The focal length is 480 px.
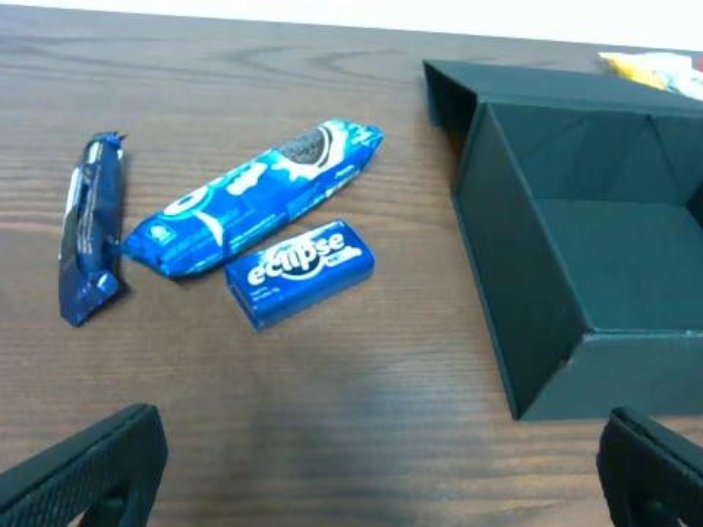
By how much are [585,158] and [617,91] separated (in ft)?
0.250

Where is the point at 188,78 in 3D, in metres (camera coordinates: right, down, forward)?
(-0.148, -0.169, 0.441)

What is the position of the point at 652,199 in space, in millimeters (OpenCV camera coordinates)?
(240, -51, 364)

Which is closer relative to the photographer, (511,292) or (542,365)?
(542,365)

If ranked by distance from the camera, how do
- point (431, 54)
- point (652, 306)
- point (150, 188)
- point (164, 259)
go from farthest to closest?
point (431, 54) > point (150, 188) > point (652, 306) > point (164, 259)

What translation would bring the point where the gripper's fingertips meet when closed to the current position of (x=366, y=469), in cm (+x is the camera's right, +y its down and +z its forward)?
(0.3, 6.0, 12.2)

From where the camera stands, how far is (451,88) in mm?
421

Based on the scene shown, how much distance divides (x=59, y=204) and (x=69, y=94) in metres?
0.143

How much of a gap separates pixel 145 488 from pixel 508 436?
0.187 meters

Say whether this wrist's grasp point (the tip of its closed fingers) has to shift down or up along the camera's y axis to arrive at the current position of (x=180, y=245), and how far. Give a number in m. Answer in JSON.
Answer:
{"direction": "up", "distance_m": 0.044}

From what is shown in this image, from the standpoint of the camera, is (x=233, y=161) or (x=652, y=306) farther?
(x=233, y=161)

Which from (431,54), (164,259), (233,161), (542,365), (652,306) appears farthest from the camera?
(431,54)

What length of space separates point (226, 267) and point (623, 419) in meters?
0.217

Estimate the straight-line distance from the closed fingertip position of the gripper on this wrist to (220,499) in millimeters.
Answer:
141

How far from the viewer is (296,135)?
39.4cm

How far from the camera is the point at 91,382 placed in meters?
0.236

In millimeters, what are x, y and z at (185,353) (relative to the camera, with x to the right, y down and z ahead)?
(-85, 47, 250)

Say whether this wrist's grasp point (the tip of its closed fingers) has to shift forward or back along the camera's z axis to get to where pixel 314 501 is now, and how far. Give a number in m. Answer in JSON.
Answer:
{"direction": "forward", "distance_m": 0.111}

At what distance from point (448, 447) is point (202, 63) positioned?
0.413 m

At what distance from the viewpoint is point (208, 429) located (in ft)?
0.735

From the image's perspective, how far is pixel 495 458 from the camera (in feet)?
0.733

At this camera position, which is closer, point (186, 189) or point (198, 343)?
point (198, 343)

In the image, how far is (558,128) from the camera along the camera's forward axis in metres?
0.312

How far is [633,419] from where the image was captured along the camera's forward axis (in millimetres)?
82

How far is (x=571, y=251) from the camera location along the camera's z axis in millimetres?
324

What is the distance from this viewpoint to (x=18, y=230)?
0.299 metres

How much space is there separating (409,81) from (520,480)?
0.387 metres
